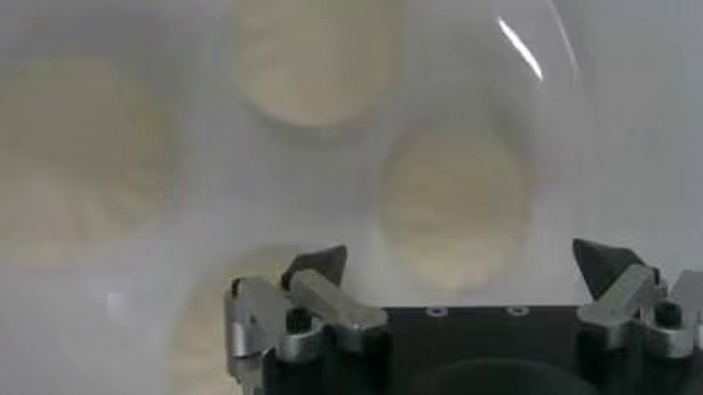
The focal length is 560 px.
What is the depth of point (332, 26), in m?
0.270
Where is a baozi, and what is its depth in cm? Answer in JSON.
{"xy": [315, 36], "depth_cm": 26.8}
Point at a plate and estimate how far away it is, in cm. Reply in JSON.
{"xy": [564, 58], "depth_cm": 30.2}
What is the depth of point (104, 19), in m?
0.232
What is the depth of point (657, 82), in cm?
35.2
